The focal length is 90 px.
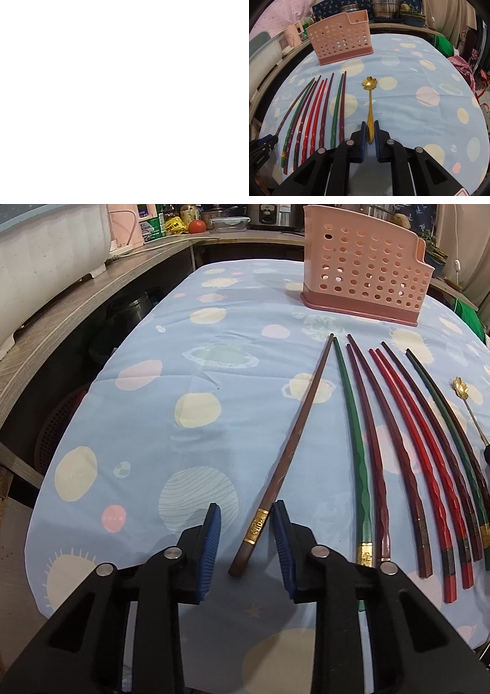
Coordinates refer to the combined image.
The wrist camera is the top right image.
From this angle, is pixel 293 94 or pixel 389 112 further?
pixel 293 94

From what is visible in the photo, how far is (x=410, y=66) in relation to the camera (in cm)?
19.8

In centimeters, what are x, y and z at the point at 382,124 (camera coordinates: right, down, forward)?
(1.7, 3.3, 12.8)

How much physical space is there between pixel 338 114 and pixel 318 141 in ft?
0.186

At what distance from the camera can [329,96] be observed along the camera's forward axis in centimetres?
17.4

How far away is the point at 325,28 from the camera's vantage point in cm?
17.4

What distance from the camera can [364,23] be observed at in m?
0.182

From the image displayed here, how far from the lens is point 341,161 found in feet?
0.178

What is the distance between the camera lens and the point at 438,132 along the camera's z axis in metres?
0.105

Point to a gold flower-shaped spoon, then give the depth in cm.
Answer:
[370, 96], 16.1 cm

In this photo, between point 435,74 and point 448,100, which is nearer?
point 448,100

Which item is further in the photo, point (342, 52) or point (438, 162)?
point (342, 52)

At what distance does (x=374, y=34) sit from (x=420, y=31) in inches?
19.44

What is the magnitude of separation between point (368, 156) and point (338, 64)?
9.76 inches

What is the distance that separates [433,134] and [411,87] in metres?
0.093

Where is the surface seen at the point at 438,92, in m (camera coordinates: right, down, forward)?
(0.131, -0.016, 0.144)

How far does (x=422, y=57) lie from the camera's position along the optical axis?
224mm

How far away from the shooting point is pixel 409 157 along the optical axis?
6.4 cm
